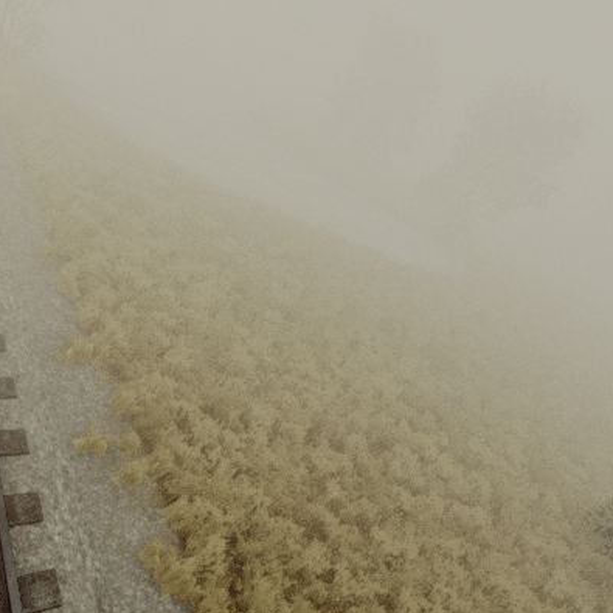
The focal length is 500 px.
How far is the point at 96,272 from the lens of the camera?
10971mm

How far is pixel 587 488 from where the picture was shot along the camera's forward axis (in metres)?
14.3

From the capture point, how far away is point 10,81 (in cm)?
1927

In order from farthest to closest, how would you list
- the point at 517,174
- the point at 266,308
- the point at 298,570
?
the point at 517,174
the point at 266,308
the point at 298,570

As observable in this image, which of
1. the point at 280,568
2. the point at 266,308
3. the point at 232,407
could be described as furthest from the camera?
the point at 266,308

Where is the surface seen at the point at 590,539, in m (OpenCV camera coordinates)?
(6.43, 5.38, 12.22)

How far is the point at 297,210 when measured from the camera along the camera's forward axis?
26308 mm

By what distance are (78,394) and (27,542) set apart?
267cm

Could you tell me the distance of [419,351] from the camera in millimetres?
16811

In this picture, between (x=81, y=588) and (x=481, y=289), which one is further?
(x=481, y=289)

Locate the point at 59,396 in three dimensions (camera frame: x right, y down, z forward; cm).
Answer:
(-381, 139, 717)

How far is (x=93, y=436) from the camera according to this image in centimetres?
653

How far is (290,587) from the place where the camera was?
726cm

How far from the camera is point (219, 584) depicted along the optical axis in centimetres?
641

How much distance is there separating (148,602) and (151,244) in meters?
9.53

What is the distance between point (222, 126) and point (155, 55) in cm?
2532

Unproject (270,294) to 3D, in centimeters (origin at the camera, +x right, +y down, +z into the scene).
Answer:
(-112, -35, 1464)

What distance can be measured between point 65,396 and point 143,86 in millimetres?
33881

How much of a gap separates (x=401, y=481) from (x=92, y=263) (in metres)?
8.20

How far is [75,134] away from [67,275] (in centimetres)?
1077

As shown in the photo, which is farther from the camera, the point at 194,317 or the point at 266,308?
the point at 266,308
